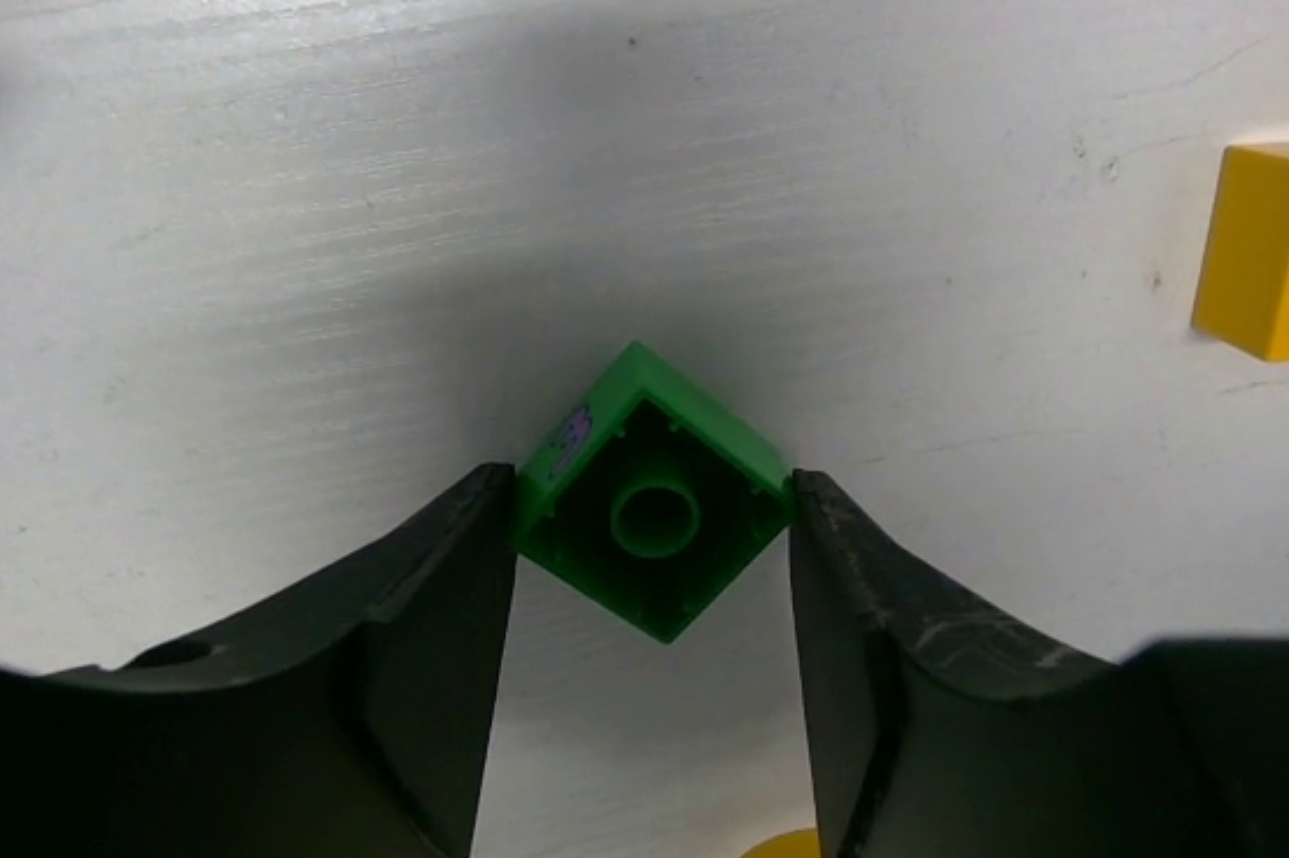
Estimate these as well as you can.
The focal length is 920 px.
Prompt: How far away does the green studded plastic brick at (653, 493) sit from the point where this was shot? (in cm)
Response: approximately 14.8 cm

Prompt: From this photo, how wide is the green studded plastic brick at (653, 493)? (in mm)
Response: approximately 36 mm

